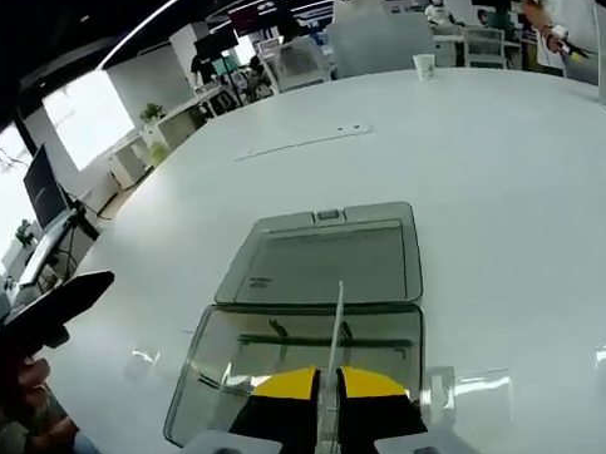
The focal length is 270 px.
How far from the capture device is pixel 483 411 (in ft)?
0.359

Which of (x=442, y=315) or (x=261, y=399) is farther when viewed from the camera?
(x=442, y=315)

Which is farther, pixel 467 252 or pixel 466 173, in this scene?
pixel 466 173

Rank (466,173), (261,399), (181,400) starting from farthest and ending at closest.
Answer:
(466,173)
(181,400)
(261,399)

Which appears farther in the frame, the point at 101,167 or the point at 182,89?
the point at 182,89

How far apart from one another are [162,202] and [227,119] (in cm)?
57.7

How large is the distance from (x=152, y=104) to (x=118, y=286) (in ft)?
14.897

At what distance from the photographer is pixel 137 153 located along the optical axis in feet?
12.601

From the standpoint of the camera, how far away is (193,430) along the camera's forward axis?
14.2cm

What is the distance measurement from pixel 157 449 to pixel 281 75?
7.640 feet

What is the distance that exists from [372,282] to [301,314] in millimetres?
62

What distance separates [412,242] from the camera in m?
0.201

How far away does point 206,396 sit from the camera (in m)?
0.170

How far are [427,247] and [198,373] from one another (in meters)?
0.227

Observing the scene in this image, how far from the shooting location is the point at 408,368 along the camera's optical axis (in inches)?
6.09

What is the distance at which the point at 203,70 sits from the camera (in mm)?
3584

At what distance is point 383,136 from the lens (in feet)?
1.402

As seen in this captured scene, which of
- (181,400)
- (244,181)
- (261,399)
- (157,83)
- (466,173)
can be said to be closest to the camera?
(261,399)

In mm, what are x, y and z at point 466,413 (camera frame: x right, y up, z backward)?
(105, -119, -115)

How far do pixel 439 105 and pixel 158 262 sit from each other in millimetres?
618

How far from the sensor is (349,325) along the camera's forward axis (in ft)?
0.579

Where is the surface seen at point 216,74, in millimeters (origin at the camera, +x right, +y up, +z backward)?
(-1398, 2452, -3565)

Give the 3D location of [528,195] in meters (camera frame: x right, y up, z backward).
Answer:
(0.262, 0.045, -0.226)
